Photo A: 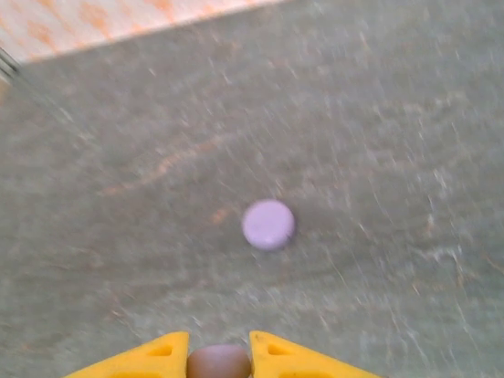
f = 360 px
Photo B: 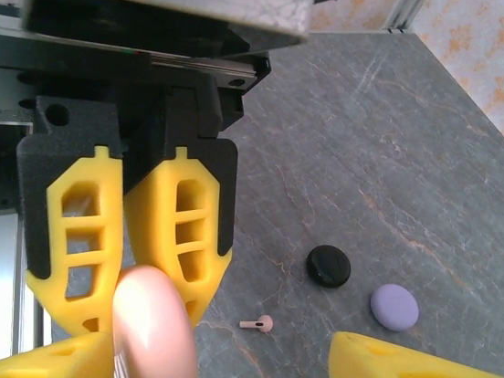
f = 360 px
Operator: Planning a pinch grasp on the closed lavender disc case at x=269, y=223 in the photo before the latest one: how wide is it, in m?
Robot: 0.051
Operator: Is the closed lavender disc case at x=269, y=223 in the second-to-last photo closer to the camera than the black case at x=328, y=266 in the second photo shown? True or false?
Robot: True.
